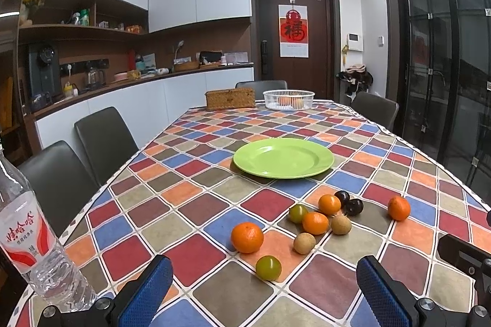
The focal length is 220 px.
The real width of the green fruit located at <268, 268> is roughly 28mm.
Of the white basket located at <284, 99> and the green plate located at <278, 158>, the camera is closer to the green plate.
Of the green fruit located at <268, 268> and the wicker box located at <241, 98>, the camera is closer to the green fruit.
